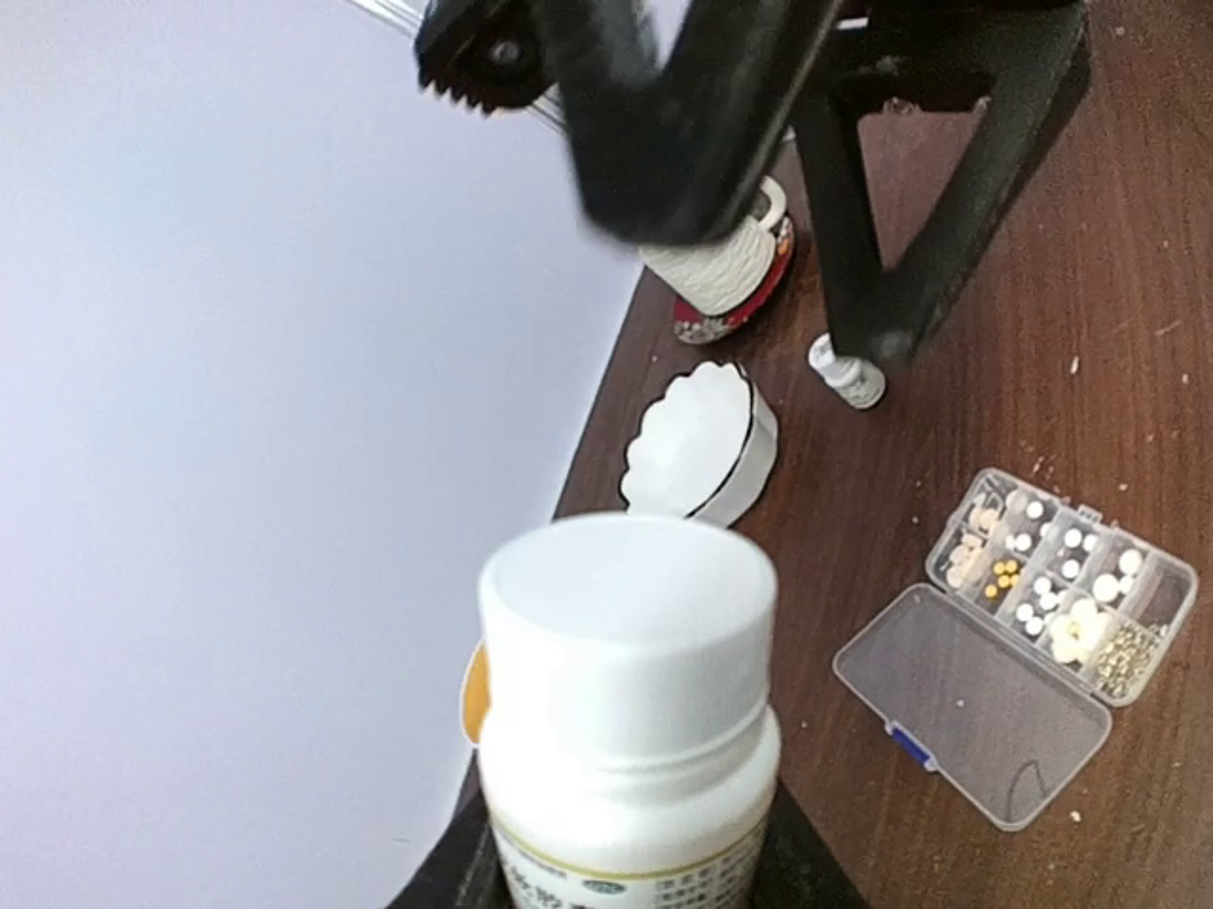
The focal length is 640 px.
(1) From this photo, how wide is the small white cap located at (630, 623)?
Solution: ~2.5 cm
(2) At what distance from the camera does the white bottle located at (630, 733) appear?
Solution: ~5.0 cm
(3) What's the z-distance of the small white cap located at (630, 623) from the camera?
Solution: ~5.1 cm
